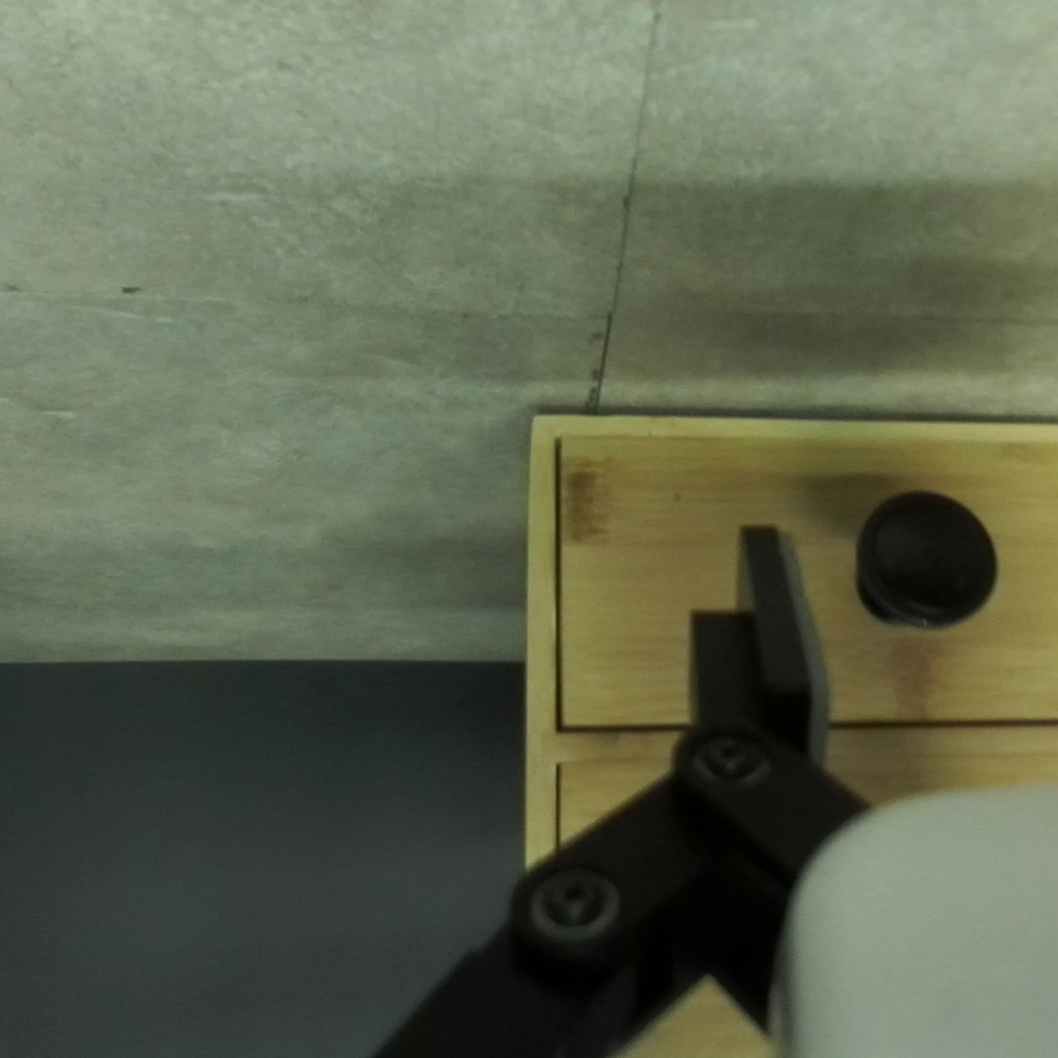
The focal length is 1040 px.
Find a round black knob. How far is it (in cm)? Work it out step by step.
Location: (925, 545)
Edges: (857, 560), (995, 560)
Size in the image = 995 - 857 = 138 px
True size ≈ 3.0 cm
Depth = focal length × true size / size in the image = 1040 × 3.0 / 138 = 22.6 cm
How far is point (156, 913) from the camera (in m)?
0.47
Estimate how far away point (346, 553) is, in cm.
35.0
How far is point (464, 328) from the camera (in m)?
0.22
